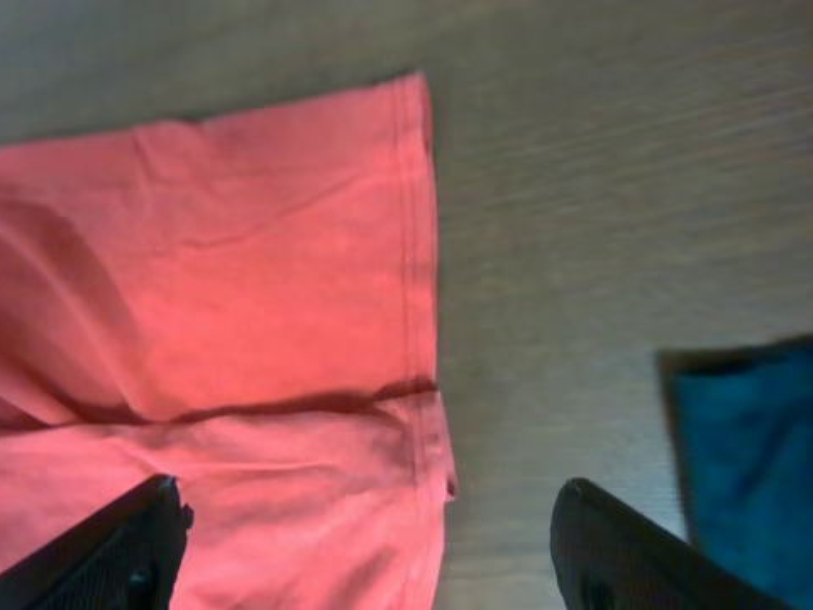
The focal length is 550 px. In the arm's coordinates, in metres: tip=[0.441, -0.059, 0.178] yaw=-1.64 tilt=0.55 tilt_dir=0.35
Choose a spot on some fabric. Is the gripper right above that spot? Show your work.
Fabric: pixel (132, 302)
Where the gripper would land: (459, 399)
Gap right in the picture ≈ -0.189 m
Gap up in the picture ≈ 0.050 m
Picture right, in the arm's axes = (cos(yaw), sin(yaw)) = (cos(-1.64), sin(-1.64)) = (-0.069, -0.998)
Picture up, in the arm's axes = (-sin(yaw), cos(yaw)) = (0.998, -0.069)
Move = gap right × picture right + gap up × picture up = -0.189 × (-0.069, -0.998) + 0.050 × (0.998, -0.069) = (0.063, 0.185) m
New position = tip + move = (0.441, -0.059) + (0.063, 0.185) = (0.504, 0.126) m
Distance to move = √(0.063² + 0.185²) = 0.195 m
Lined up (within 0.02 m)? 0.195 ≥ 0.02, so no
